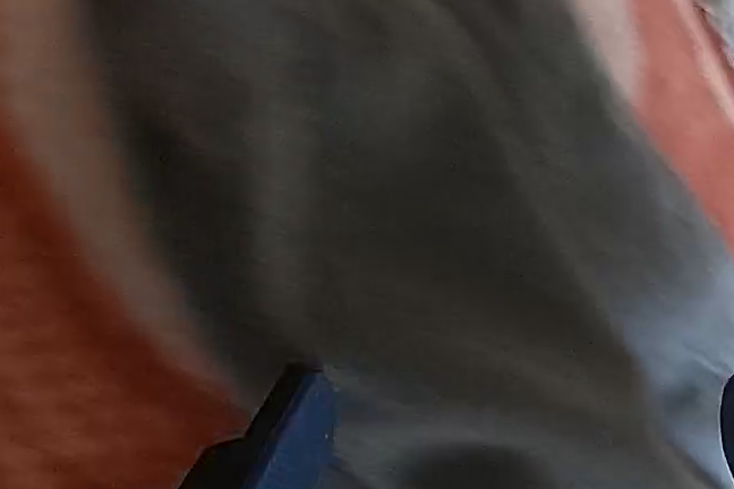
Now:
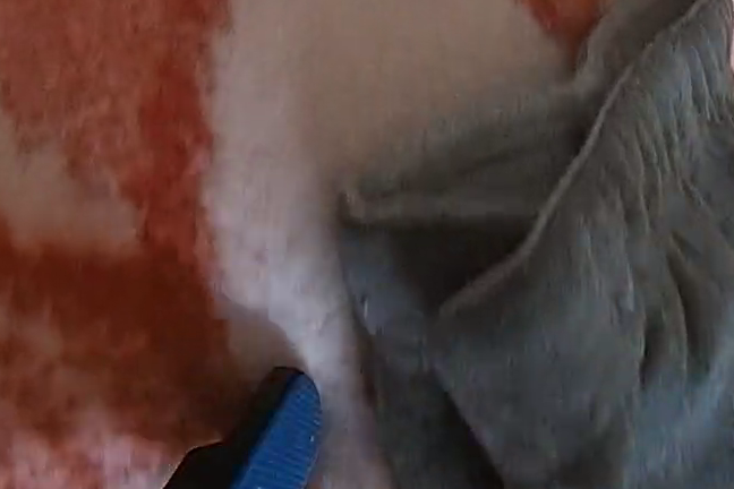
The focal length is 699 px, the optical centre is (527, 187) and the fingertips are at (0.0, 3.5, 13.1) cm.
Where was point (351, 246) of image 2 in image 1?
[95, 24]
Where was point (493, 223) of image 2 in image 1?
out of view
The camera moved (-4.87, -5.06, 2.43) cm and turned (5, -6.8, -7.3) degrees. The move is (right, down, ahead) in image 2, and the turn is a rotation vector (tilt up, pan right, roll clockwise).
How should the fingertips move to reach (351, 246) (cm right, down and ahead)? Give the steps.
In image 1: (95, 24)
Lens distortion: too large to triangulate
Depth by eye ≈ 13.3 cm
Right of the camera = (x − centre x) × depth ÷ focal length = (351 − 527) × 13.3 ÷ 699 = -3.3 cm
Down from the camera = (y − centre y) × depth ÷ focal length = (246 − 187) × 13.3 ÷ 699 = 1.1 cm
Offset = (right, down, depth) − fingertips = (-3.3, 1.1, 13.3) − (0.0, 3.5, 13.1) = (-3.3, -2.4, 0.2) cm
Is that point where the fingertips would close? no
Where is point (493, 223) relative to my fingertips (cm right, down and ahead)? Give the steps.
In image 1: out of view, so can't triangulate
Depth by eye ≈ 13.5 cm
Right of the camera = (x − centre x) × depth ÷ focal length = (493 − 527) × 13.5 ÷ 699 = -0.7 cm
Down from the camera = (y − centre y) × depth ÷ focal length = (223 − 187) × 13.5 ÷ 699 = 0.7 cm
Offset = (right, down, depth) − fingertips = (-0.7, 0.7, 13.5) − (0.0, 3.5, 13.1) = (-0.7, -2.8, 0.4) cm
Is that point where the fingertips would close? no
